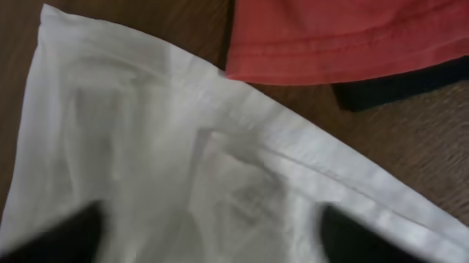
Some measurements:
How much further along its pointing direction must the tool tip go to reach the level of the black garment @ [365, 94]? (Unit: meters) approximately 0.032 meters
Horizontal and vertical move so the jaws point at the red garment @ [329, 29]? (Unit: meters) 0.050 meters to the right; 0.060 meters up
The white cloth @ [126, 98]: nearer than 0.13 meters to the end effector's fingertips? yes
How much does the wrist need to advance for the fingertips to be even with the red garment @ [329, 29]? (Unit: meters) approximately 0.045 meters
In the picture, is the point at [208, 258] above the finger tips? no
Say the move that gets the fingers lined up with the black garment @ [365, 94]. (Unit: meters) 0.065 meters to the right; 0.035 meters up
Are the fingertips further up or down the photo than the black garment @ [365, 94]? down
